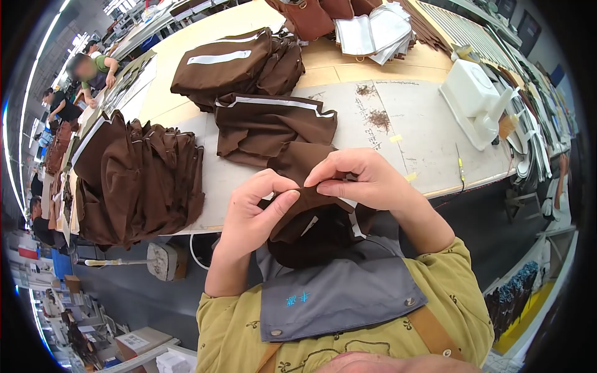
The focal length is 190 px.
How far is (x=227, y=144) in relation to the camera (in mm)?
479

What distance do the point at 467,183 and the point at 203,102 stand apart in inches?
30.42

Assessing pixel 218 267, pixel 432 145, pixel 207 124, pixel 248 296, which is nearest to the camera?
pixel 218 267

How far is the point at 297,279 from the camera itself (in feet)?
0.916

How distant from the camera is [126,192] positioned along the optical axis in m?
0.238

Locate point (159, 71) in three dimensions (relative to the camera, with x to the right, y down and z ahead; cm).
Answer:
(-69.7, -58.4, 69.9)

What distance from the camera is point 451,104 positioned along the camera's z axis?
41.7 centimetres

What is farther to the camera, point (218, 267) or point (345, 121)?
point (345, 121)

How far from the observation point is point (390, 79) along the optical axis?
0.487 m

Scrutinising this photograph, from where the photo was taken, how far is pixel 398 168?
1.347ft

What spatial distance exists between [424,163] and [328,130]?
265 millimetres

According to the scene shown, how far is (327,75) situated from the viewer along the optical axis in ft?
1.712

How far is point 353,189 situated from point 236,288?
27.0 cm

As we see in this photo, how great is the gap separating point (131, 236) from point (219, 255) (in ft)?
0.732

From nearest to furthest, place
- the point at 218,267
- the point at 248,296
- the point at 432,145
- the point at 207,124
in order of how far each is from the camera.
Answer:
the point at 218,267, the point at 248,296, the point at 432,145, the point at 207,124

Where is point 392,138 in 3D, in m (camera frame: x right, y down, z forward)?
(0.259, -0.112, 0.437)

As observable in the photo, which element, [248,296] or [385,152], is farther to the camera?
[385,152]

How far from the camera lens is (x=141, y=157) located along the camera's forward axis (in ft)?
0.936

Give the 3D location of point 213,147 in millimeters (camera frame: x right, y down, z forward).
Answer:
(-224, -100, 508)

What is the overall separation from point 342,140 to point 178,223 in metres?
0.457

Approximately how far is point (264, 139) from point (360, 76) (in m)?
0.360

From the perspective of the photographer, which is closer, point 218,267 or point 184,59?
point 218,267

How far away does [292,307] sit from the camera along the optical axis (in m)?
0.228
